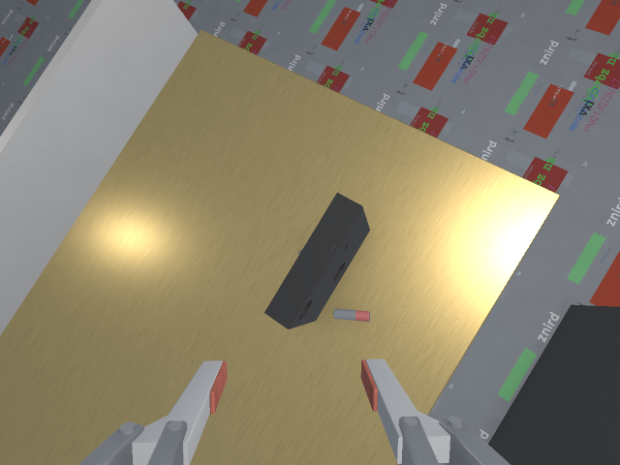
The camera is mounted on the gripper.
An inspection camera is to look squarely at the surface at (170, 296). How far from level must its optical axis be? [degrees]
around 90°
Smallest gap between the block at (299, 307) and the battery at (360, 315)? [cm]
around 1.5 cm
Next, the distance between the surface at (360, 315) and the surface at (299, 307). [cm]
around 13.8 cm
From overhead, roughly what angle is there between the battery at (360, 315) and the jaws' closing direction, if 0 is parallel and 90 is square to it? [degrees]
around 5°
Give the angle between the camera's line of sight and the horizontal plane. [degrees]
around 73°
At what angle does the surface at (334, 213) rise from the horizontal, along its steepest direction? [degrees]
around 0°
